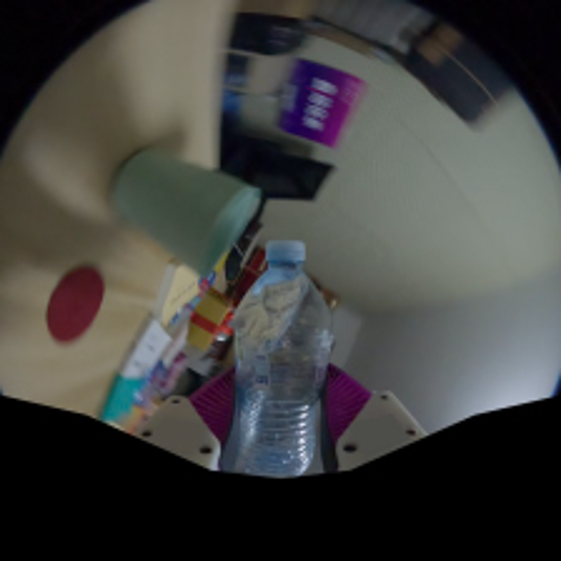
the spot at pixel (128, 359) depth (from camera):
0.32 metres.
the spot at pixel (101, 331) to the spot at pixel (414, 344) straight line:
2.98 metres.
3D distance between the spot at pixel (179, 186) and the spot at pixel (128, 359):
0.36 metres.
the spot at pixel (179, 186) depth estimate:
0.13 metres.
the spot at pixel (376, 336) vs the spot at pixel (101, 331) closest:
The spot at pixel (101, 331).
